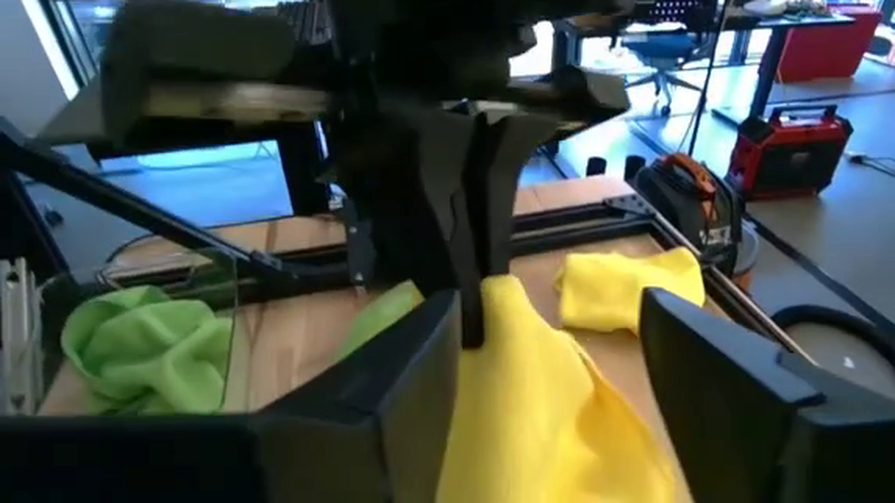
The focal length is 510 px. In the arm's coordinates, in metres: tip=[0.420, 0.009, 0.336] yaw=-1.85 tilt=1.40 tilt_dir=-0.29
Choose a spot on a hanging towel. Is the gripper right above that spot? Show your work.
Hanging towel: at (538, 400)
Going straight down, the gripper lands at: (546, 476)
Gap right in the image ≈ -0.001 m
Gap up in the image ≈ 0.018 m
Image right, in the arm's axes = (cos(yaw), sin(yaw)) = (cos(-1.85), sin(-1.85)) = (-0.276, -0.961)
Image up, in the arm's axes = (-sin(yaw), cos(yaw)) = (0.961, -0.276)
Move = gap right × image right + gap up × image up = -0.001 × (-0.276, -0.961) + 0.018 × (0.961, -0.276) = (0.018, -0.004) m
New position = tip + move = (0.420, 0.009) + (0.018, -0.004) = (0.438, 0.005) m
Distance to move = √(0.018² + (-0.004)²) = 0.018 m
Lined up (within 0.02 m)? 0.018 < 0.02, so yes
